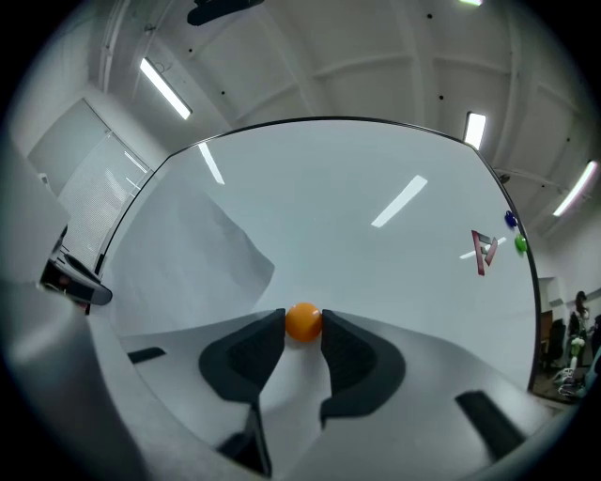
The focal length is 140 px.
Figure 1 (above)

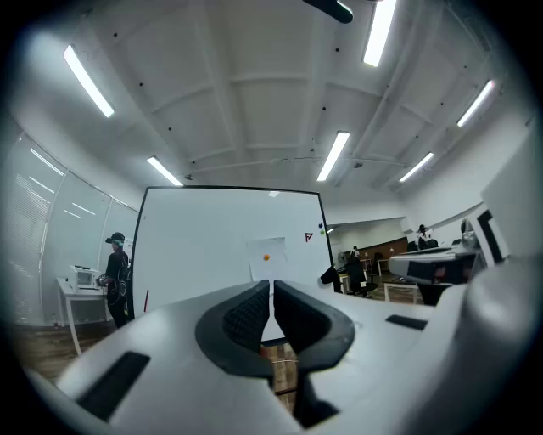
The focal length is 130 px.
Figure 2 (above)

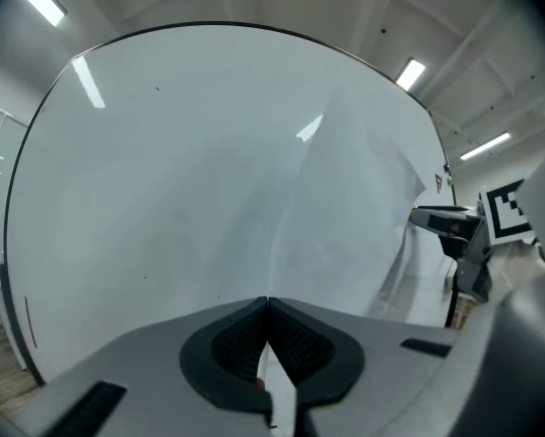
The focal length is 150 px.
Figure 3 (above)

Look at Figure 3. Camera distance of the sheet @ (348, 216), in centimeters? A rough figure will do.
18 centimeters
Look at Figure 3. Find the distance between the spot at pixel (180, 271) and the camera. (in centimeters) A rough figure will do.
14 centimeters
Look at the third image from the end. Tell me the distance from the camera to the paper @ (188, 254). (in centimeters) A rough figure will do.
15 centimeters
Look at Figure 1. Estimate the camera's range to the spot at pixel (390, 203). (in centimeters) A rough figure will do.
15 centimeters
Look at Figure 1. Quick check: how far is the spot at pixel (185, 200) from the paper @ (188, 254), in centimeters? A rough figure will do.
16 centimeters
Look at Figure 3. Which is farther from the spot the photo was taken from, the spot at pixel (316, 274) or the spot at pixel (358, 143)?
the spot at pixel (358, 143)
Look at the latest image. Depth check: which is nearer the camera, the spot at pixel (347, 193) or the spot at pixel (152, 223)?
the spot at pixel (152, 223)
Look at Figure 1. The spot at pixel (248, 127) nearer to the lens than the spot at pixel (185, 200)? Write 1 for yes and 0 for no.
0
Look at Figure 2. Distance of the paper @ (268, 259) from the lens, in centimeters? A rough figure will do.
69 centimeters
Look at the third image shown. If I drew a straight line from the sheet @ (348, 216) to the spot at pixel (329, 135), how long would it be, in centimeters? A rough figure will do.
12 centimeters
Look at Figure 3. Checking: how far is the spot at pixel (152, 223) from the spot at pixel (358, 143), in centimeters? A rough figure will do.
29 centimeters
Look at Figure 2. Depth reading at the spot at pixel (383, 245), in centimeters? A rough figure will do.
393 centimeters
